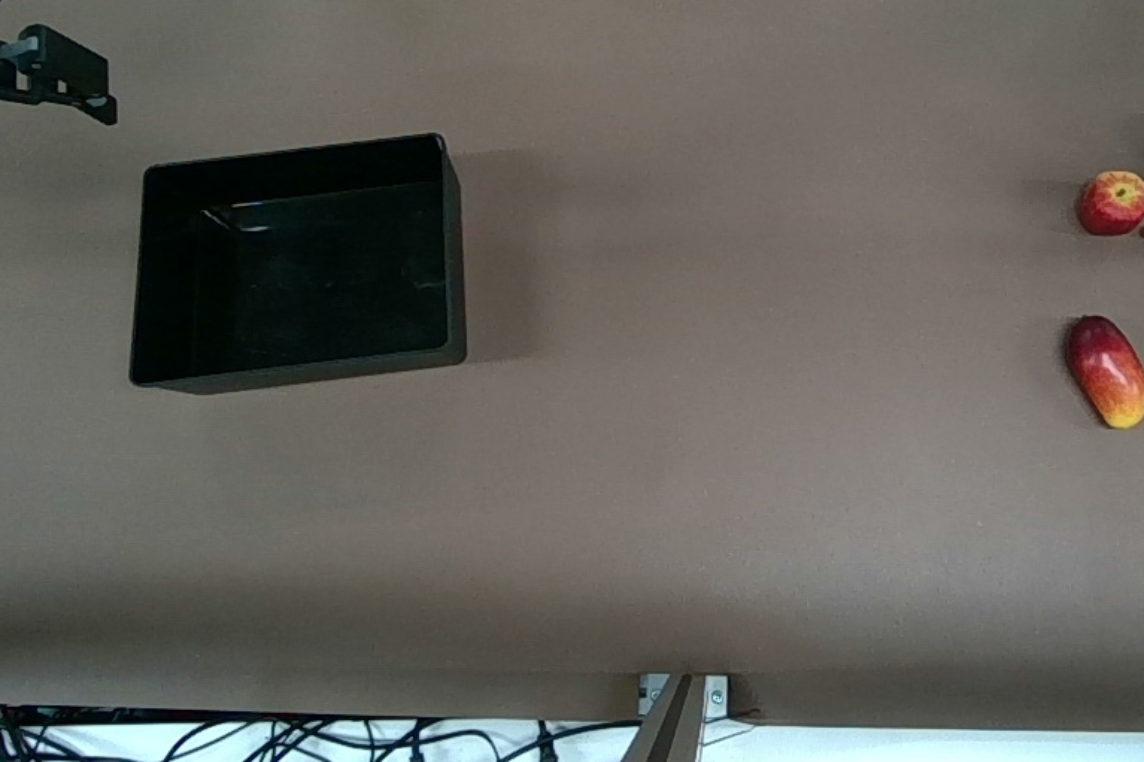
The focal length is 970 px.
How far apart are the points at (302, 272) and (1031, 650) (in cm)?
87.9
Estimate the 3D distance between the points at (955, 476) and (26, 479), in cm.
98.5
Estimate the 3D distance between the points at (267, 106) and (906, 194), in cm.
77.3
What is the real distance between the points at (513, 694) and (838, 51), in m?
0.808
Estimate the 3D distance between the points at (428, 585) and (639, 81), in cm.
61.7
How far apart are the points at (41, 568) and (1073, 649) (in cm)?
106.0
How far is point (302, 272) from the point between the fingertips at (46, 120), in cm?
40.9
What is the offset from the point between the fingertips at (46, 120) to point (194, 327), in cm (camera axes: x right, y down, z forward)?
-8.5, 17.8, 37.0
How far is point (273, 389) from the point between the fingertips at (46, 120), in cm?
43.1
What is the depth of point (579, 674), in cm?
96.4
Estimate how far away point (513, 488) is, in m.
1.031
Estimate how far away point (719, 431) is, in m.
1.050
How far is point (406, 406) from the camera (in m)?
1.056
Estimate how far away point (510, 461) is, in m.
1.038
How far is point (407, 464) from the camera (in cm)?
103.7
